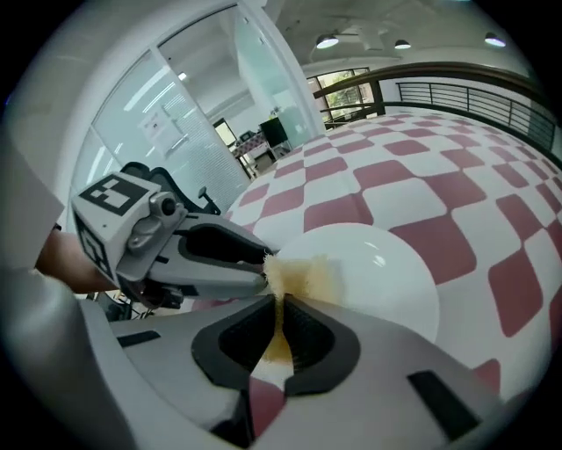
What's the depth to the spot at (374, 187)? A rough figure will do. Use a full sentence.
Seen from the camera, the spot at (374, 187) lies at a depth of 16 cm.
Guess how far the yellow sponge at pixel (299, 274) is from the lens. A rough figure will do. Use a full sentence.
From the lens, the yellow sponge at pixel (299, 274) is about 12 cm away.
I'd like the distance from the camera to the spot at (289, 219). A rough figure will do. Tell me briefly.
The spot at (289, 219) is at a depth of 20 cm.
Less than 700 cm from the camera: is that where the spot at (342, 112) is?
yes
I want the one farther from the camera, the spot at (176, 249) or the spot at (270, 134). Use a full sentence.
Of the spot at (176, 249) and the spot at (270, 134), the one with the larger depth is the spot at (270, 134).
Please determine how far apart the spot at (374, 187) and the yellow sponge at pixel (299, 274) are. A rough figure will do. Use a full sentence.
A string stretched from the spot at (374, 187) to the yellow sponge at pixel (299, 274) would measure 15 cm.
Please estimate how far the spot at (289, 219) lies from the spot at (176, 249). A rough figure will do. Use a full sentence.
The segment joining the spot at (289, 219) and the spot at (176, 249) has a length of 15 cm.
